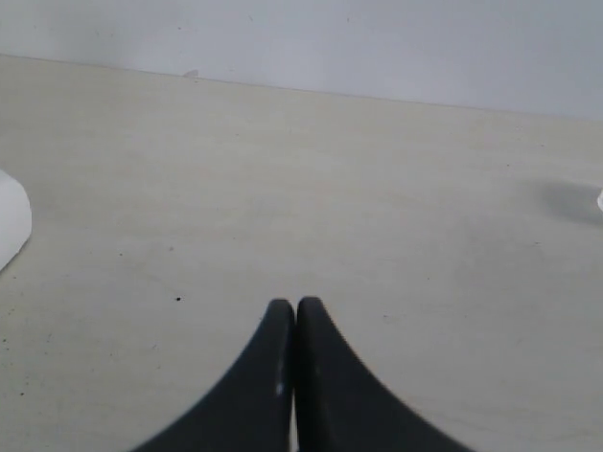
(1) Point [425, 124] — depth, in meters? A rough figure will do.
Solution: 0.61m
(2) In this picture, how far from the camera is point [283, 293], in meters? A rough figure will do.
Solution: 0.36m
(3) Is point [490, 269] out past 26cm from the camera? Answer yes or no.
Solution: yes
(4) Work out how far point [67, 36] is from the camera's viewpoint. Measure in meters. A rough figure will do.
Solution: 0.66m
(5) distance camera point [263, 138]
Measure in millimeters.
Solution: 549mm
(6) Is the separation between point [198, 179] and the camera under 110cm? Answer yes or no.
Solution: yes
